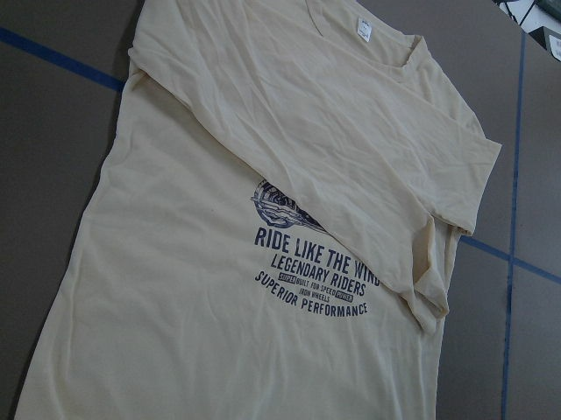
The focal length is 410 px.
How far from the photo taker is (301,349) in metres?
0.370

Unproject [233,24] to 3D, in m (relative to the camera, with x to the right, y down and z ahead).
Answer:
(-0.044, -0.177, 0.382)

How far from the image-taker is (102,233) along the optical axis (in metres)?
0.300

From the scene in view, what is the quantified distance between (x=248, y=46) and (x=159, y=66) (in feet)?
0.307

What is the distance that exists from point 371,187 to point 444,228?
5.01 inches

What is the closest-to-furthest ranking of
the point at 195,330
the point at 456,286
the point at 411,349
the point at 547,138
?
the point at 195,330, the point at 411,349, the point at 456,286, the point at 547,138

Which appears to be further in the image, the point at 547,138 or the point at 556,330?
the point at 547,138

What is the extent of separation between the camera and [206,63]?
0.362 metres

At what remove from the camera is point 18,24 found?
290 mm

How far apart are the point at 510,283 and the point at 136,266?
1.651 ft

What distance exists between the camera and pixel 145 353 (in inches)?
11.96

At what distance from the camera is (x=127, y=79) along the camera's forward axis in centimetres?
32.7

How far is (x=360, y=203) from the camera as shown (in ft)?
1.433

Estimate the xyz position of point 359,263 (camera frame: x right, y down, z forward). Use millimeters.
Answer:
(81, 53, 421)

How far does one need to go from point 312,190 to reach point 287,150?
46 mm

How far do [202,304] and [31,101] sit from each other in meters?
0.195

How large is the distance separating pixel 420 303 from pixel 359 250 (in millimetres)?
104

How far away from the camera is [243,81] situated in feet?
1.253

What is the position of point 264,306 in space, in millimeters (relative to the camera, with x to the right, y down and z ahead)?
(-15, 83, 360)

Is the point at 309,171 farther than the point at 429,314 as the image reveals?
No

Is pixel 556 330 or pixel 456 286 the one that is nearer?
pixel 456 286

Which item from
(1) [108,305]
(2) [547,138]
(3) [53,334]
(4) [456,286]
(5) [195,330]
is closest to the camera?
(3) [53,334]

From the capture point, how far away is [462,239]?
20.72 inches
